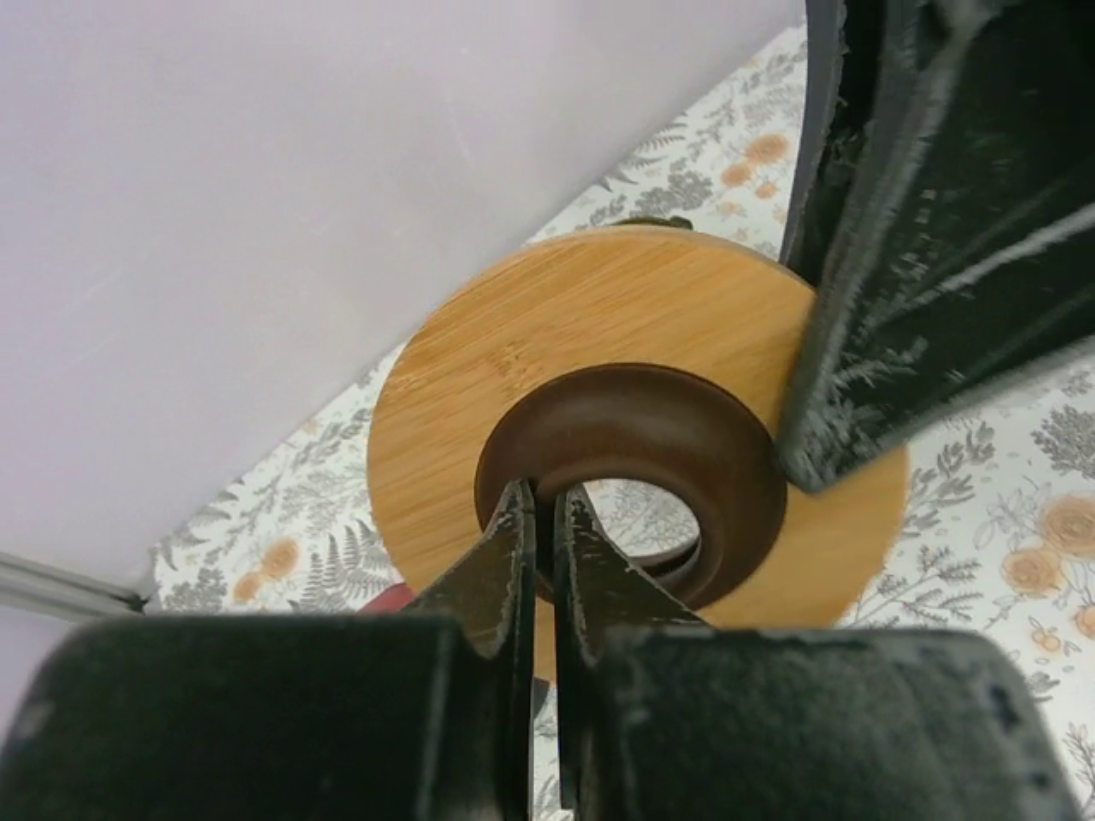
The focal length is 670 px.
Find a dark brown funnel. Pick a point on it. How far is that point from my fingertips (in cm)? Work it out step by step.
Where the fingertips would meet: at (548, 501), depth ≈ 14.9 cm
Dark brown funnel: at (599, 419), depth ≈ 13.2 cm
Forward = object depth − fingertip depth = 13.2 − 14.9 = -1.7 cm
Right of the fingertips ≈ 1.0 cm
Down from the fingertips ≈ -1.8 cm
Total distance = √(forward² + right² + down²) = √((-1.7)² + 1.0² + (-1.8)²) = 2.7 cm
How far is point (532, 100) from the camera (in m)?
0.632
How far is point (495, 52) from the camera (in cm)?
58.6
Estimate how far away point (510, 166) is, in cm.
66.2
